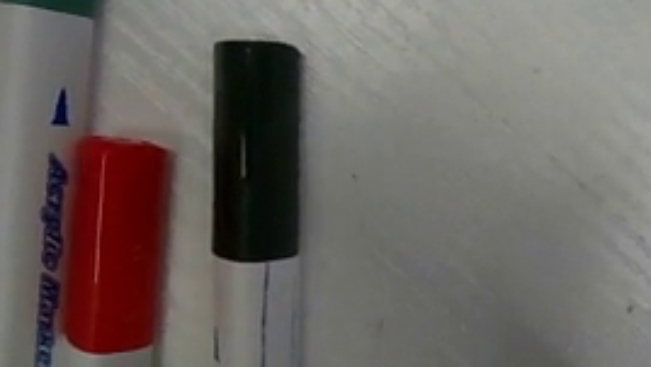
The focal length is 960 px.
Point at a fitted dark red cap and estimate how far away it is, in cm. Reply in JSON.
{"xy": [122, 173], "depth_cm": 13.4}
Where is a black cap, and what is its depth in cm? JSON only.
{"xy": [258, 76], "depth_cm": 13.2}
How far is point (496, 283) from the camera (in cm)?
14.5
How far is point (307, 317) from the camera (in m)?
0.145
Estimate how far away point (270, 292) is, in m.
0.140
